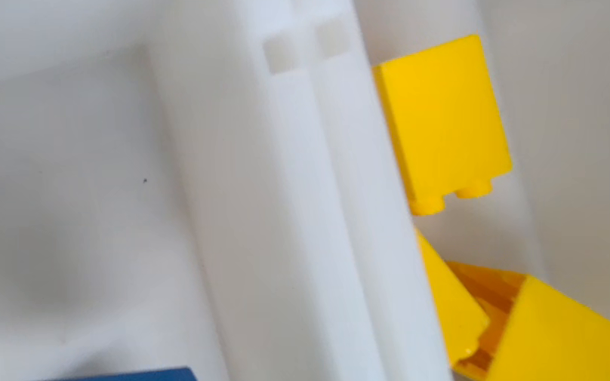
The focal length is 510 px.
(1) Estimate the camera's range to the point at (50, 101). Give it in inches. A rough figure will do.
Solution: About 6 inches from the camera.
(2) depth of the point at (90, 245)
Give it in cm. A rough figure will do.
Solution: That's 15 centimeters.
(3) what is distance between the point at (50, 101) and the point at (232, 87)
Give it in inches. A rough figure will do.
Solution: ~3 inches
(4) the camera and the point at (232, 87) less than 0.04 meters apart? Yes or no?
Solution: no
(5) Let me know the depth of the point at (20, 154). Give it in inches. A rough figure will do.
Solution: About 5 inches from the camera.
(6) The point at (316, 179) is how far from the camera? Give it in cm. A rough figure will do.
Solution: Approximately 10 centimeters.
